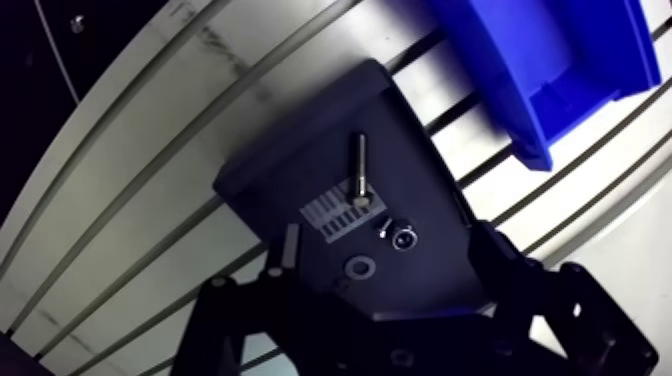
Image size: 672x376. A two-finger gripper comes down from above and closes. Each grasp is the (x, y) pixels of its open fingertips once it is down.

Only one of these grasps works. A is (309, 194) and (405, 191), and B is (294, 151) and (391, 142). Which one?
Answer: A

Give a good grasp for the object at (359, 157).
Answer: [[336, 165], [381, 166]]

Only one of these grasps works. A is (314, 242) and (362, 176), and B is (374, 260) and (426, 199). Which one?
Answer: B

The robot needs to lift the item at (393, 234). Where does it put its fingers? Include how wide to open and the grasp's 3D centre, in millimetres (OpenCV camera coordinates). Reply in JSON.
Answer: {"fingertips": [[380, 248], [416, 209]], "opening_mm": 40, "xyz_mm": [55, 27, 272]}

